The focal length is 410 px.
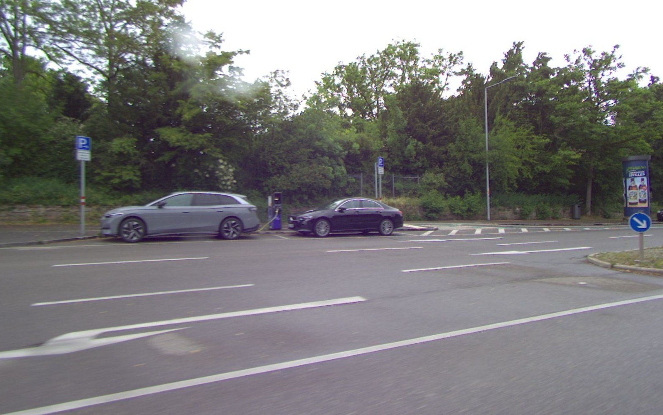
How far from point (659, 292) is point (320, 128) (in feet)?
58.3

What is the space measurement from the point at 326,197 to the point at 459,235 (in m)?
8.77

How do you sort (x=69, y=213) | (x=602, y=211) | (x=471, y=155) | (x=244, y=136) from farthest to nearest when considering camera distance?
(x=602, y=211) > (x=471, y=155) > (x=244, y=136) > (x=69, y=213)

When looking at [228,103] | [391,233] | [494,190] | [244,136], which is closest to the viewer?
[391,233]

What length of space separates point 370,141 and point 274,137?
21.8 feet

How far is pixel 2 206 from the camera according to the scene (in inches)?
635

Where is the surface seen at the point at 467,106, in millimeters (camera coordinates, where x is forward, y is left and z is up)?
(30896, -10096, 7170)

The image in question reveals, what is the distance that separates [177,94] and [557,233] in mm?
17397

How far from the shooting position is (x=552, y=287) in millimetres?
6865

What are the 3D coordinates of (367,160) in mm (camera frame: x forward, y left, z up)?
(26861, -2284, 2929)

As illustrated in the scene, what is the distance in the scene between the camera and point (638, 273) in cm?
840

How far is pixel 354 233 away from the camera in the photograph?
15031mm

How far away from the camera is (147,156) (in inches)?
813

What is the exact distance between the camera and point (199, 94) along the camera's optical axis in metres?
17.8

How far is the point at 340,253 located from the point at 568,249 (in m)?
6.83

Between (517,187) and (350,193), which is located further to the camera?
(517,187)

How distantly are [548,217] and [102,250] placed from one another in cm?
2456

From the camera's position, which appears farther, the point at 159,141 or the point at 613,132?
the point at 613,132

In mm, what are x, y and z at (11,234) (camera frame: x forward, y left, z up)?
(11894, 9405, -758)

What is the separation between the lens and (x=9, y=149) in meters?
17.1

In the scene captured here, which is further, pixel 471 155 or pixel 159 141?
pixel 471 155

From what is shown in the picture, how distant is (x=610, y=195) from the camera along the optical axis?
114ft

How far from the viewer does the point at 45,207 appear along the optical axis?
16.8 meters
